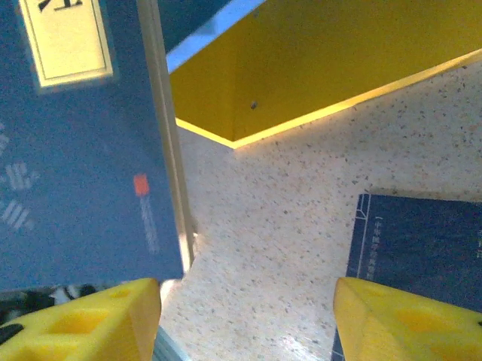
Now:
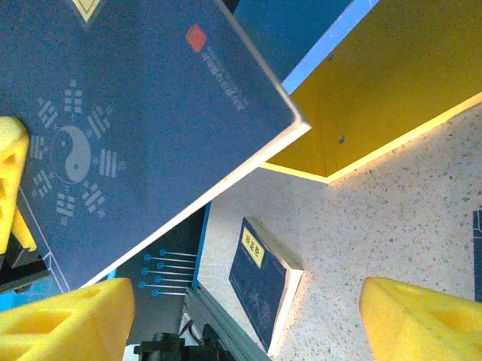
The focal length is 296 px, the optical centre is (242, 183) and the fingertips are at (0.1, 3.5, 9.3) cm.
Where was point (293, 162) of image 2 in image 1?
[202, 121]
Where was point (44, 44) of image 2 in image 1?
out of view
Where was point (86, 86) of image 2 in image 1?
out of view
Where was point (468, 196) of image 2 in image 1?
[357, 180]
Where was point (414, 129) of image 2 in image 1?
[322, 109]
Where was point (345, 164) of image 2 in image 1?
[253, 131]
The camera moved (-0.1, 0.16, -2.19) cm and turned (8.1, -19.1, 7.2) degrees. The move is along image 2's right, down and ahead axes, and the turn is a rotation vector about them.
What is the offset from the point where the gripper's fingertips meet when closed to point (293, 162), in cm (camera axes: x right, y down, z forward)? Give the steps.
Same point in image 1: (202, 121)
Lens distortion: small
Corrected for the turn = (202, 121) rotated by (-8.1, 19.1, -7.2) degrees = (297, 163)
Shift in x = 297 - 293 = 4 px, too small to triangulate
Depth by eye ≈ 33.5 cm
Right of the camera = (x - centre x) × depth / focal length = (293 - 242) × 33.5 / 296 = 5.8 cm
Down from the camera = (y - centre y) × depth / focal length = (162 - 183) × 33.5 / 296 = -2.4 cm
Offset = (right, down, depth) - fingertips = (5.8, -2.4, 33.5) - (0.1, 3.5, 9.3) = (5.7, -5.9, 24.2) cm
Between the fingers? no
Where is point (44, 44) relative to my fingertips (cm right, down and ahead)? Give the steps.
Same point in image 1: out of view, so can't triangulate
Depth by eye ≈ 12.2 cm
Right of the camera ≈ -8.3 cm
Down from the camera ≈ -5.8 cm
Offset = (right, down, depth) - fingertips = (-8.3, -5.8, 12.2) - (0.1, 3.5, 9.3) = (-8.4, -9.3, 2.9) cm
Between the fingers? no
